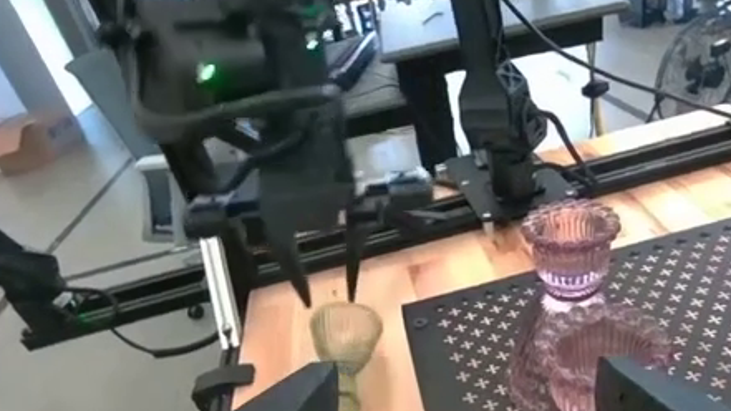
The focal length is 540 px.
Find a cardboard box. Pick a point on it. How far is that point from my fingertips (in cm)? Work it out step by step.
Where the fingertips would meet: at (473, 377), depth ≈ 10.9 cm
Cardboard box: at (25, 141), depth ≈ 442.5 cm
Ahead = object depth − fingertip depth = 442.5 − 10.9 = 431.6 cm
Right of the fingertips ≈ -331.3 cm
Down from the fingertips ≈ -122.6 cm
Distance = √(ahead² + right² + down²) = √(431.6² + (-331.3)² + (-122.6)²) = 557.7 cm
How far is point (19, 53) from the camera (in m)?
4.527
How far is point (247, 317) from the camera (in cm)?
62.1
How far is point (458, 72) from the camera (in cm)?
99.7
